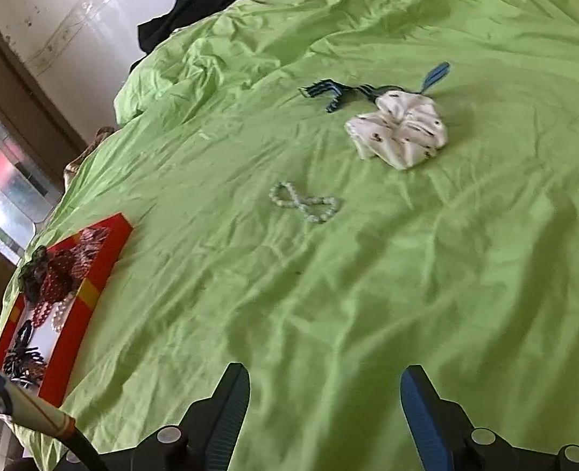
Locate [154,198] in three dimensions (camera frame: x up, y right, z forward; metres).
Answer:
(0.058, -0.194, 0.447)

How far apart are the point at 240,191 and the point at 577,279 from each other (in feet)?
0.99

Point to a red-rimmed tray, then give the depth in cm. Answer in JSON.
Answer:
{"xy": [110, 258], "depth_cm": 37.2}

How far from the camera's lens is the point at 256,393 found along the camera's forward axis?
0.566 feet

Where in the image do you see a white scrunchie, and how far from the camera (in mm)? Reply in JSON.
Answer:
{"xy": [400, 129], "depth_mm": 255}

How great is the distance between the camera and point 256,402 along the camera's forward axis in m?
0.17

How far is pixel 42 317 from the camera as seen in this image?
368 millimetres

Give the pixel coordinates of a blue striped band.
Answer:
(372,91)

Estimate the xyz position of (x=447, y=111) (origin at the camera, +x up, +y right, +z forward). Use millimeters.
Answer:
(131, 154, 292)

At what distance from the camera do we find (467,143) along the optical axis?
0.811 feet

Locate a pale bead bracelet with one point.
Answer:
(307, 202)

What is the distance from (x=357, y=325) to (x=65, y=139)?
57.97 inches

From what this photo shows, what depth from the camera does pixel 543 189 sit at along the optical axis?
0.583ft

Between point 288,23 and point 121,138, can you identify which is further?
point 121,138

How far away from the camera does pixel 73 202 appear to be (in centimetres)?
67.0

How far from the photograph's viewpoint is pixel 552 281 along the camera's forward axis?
5.37 inches

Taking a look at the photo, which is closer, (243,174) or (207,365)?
(207,365)

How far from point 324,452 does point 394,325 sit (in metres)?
0.08

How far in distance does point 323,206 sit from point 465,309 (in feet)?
0.49

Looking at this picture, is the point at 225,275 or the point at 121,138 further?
the point at 121,138

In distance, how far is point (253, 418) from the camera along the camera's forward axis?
161mm
